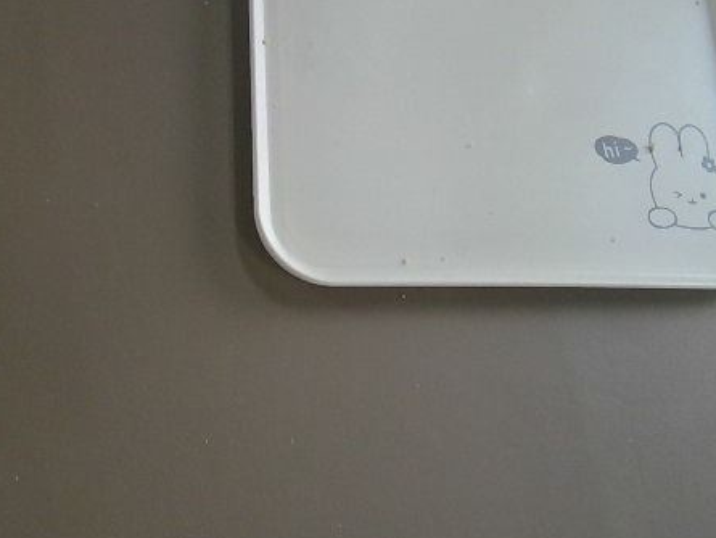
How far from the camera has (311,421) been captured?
32.0 centimetres

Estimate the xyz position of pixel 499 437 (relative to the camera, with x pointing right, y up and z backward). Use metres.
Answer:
(0.066, -0.078, -0.347)

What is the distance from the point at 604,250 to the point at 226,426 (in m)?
0.21

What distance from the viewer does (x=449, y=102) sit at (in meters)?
0.38

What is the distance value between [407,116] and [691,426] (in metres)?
0.21

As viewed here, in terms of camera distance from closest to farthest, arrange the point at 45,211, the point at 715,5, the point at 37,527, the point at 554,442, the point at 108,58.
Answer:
the point at 37,527, the point at 45,211, the point at 108,58, the point at 554,442, the point at 715,5

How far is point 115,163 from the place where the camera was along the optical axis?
31.8cm

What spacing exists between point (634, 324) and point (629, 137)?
10.5 cm

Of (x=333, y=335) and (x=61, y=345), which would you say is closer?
(x=61, y=345)

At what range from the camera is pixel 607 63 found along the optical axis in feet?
1.37

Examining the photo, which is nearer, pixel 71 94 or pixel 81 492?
pixel 81 492

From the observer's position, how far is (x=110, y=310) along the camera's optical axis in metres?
0.30

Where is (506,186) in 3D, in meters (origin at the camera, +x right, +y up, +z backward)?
(0.075, 0.042, -0.378)

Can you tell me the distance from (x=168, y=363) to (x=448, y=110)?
185 mm

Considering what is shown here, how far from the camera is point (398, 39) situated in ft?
1.24

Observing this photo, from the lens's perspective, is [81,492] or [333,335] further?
[333,335]

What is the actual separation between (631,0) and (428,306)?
234mm

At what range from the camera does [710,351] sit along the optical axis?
0.40 meters

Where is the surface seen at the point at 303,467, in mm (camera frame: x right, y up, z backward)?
(-23, -83, -315)

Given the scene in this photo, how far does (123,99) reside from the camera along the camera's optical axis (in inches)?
12.80

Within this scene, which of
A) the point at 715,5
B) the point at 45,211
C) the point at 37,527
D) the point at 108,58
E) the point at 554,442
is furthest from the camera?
the point at 715,5

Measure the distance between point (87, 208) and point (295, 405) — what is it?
11.9 centimetres

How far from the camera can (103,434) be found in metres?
0.29
